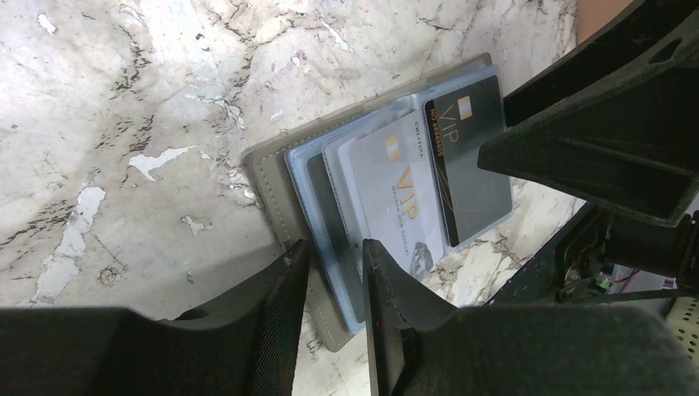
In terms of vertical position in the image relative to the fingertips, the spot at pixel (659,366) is further down.
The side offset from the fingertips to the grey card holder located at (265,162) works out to 2.7cm left.
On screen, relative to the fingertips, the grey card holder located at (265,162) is higher.
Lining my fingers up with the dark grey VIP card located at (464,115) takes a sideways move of 6.7cm right.
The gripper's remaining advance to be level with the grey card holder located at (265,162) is 2.1cm.
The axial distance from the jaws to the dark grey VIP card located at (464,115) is 7.5cm.
